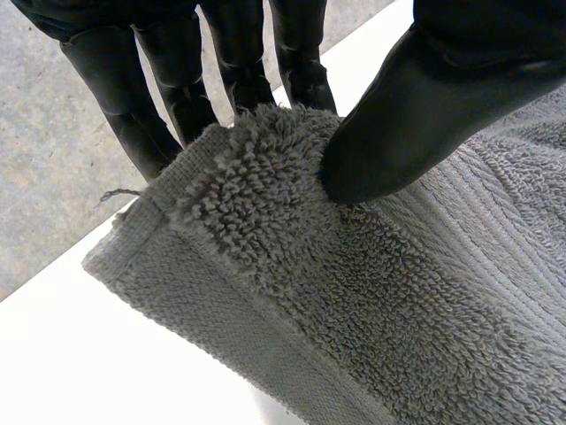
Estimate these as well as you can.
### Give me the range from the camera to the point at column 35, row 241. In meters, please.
Roughly 0.632 m from the viewpoint.

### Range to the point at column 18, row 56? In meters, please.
I'd say 0.555 m.

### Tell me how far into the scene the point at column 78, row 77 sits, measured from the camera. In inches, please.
23.7 in.

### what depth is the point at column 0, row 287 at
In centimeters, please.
Roughly 62.3 cm from the viewpoint.

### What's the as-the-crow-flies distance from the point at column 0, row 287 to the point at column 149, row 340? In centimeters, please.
About 44.0 cm apart.

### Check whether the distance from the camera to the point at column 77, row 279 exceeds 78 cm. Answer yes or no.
no

